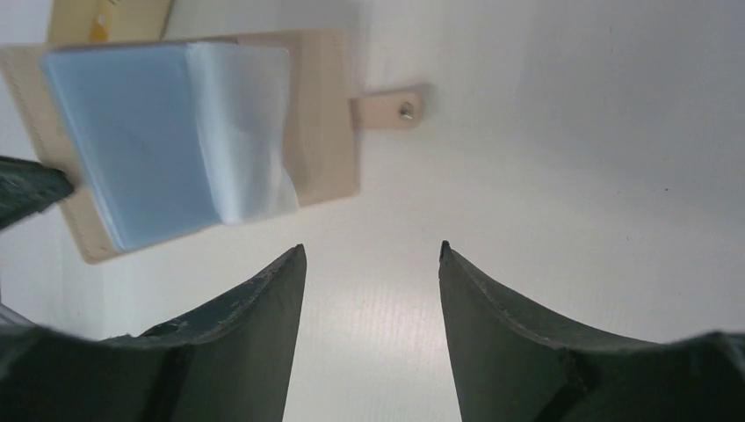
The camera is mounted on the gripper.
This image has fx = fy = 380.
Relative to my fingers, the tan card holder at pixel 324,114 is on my left.
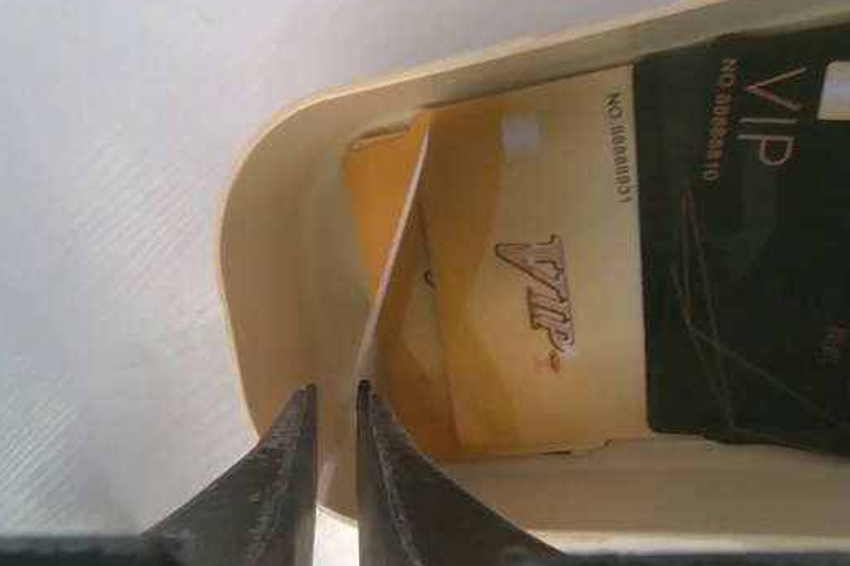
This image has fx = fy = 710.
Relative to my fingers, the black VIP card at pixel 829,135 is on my right.
